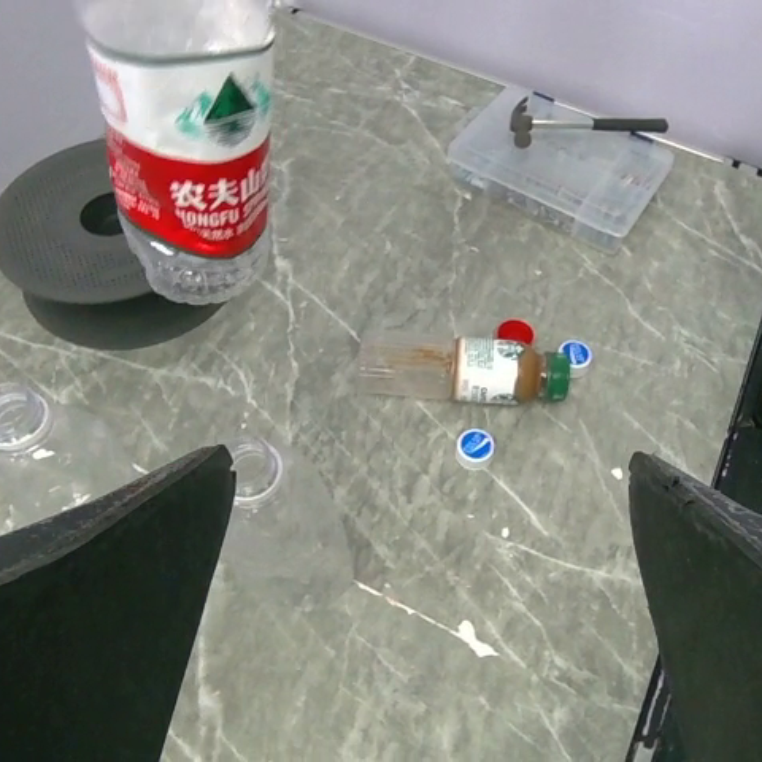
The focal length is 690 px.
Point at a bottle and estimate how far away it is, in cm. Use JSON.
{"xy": [180, 51], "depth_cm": 22.6}
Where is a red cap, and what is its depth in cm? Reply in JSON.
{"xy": [516, 332], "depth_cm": 61.4}
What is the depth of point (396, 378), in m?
0.59
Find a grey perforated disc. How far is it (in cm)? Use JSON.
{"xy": [59, 250], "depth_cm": 56.0}
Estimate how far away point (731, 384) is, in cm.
61.2
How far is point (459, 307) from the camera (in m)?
0.64
